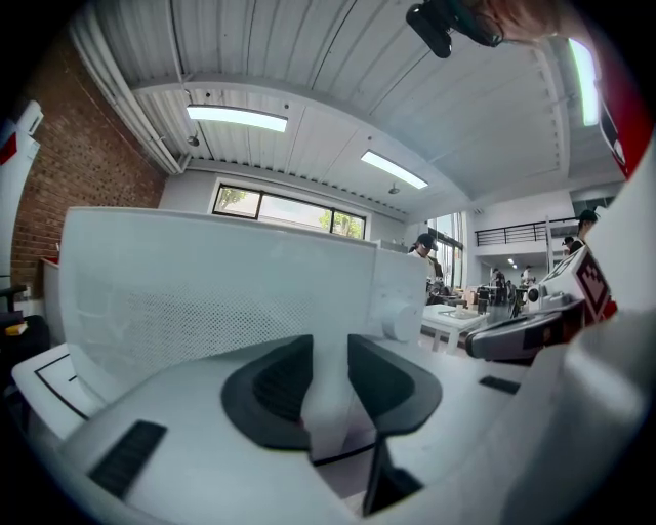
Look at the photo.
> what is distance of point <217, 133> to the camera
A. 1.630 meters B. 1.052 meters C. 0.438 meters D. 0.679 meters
A
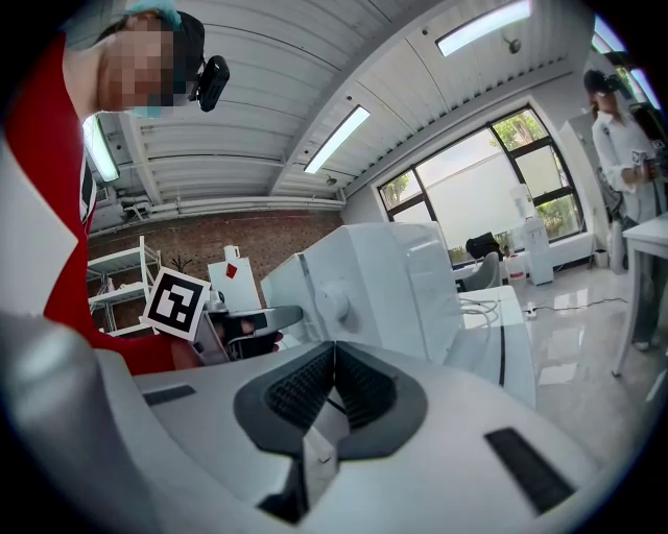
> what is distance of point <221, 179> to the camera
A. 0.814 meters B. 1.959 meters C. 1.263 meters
B
